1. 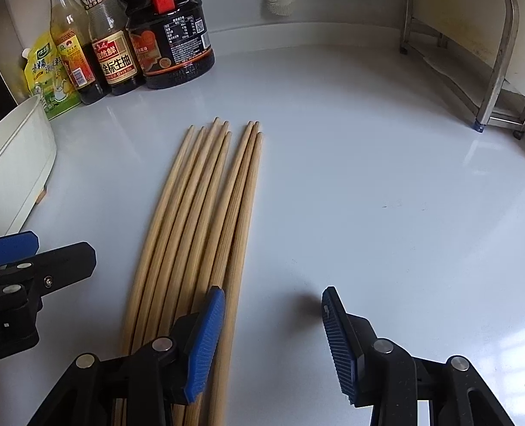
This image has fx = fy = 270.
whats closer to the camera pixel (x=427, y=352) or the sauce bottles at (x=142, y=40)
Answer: pixel (x=427, y=352)
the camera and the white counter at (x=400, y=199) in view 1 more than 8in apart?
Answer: no
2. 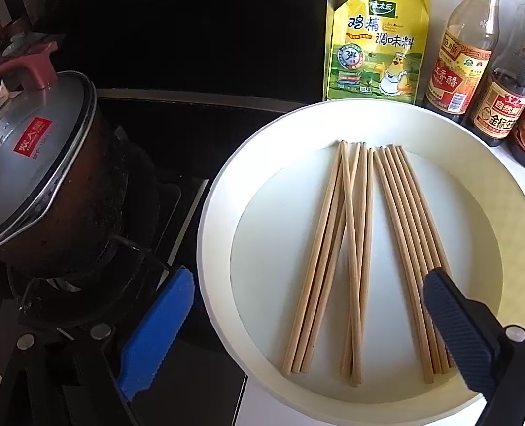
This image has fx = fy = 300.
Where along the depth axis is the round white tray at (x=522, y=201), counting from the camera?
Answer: 8.0in
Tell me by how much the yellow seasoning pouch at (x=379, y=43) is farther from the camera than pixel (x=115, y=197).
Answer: 3.0in
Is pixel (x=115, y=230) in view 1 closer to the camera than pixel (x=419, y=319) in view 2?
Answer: yes
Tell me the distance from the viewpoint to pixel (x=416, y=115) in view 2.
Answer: 10.6in
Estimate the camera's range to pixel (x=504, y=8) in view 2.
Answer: 8.5in
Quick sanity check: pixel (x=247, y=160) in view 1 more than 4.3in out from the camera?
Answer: yes
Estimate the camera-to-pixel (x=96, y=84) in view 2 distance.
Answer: 18.2in
